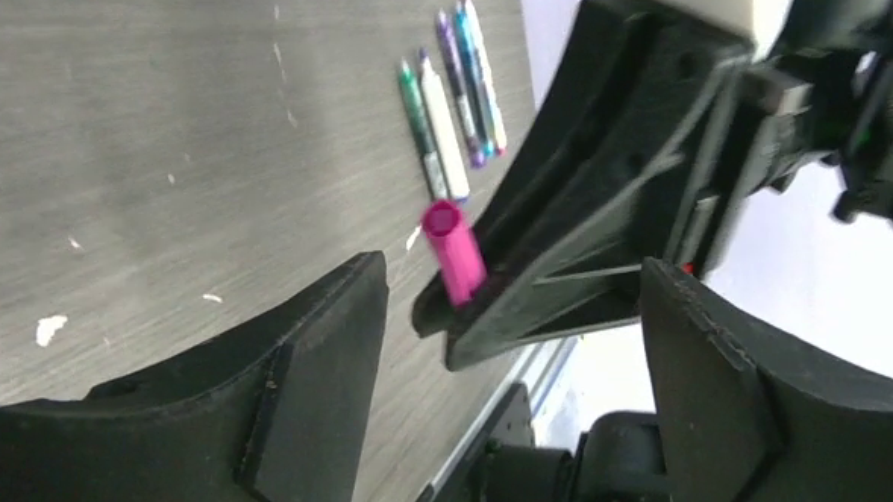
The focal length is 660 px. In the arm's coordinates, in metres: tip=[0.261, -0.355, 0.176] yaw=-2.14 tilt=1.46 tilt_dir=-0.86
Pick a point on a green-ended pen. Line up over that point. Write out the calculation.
Green-ended pen: pixel (417, 117)
Going straight down, the gripper lands at: (41, 318)
Error right in the picture ~ 0.193 m
Error up in the picture ~ 0.168 m
Picture right, in the arm's axes = (cos(yaw), sin(yaw)) = (cos(-2.14), sin(-2.14)) = (-0.539, -0.842)
Picture up, in the arm's axes = (-sin(yaw), cos(yaw)) = (0.842, -0.539)
Move = error right * picture right + error up * picture up = 0.193 * (-0.539, -0.842) + 0.168 * (0.842, -0.539) = (0.037, -0.253) m
New position = tip + move = (0.261, -0.355) + (0.037, -0.253) = (0.298, -0.608) m
Length of the move = sqrt(0.037**2 + (-0.253)**2) = 0.256 m
Lined up already (within 0.02 m)? 0.256 >= 0.02, so no
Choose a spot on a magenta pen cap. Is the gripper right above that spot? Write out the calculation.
Magenta pen cap: pixel (454, 243)
Going straight down, the gripper lands at: (41, 318)
Error right in the picture ~ 0.023 m
Error up in the picture ~ 0.017 m
Picture right, in the arm's axes = (cos(yaw), sin(yaw)) = (cos(-2.14), sin(-2.14)) = (-0.539, -0.842)
Picture up, in the arm's axes = (-sin(yaw), cos(yaw)) = (0.842, -0.539)
Move = error right * picture right + error up * picture up = 0.023 * (-0.539, -0.842) + 0.017 * (0.842, -0.539) = (0.002, -0.029) m
New position = tip + move = (0.261, -0.355) + (0.002, -0.029) = (0.263, -0.384) m
Length of the move = sqrt(0.002**2 + (-0.029)**2) = 0.029 m
Lined up (within 0.02 m)? 0.029 >= 0.02, so no
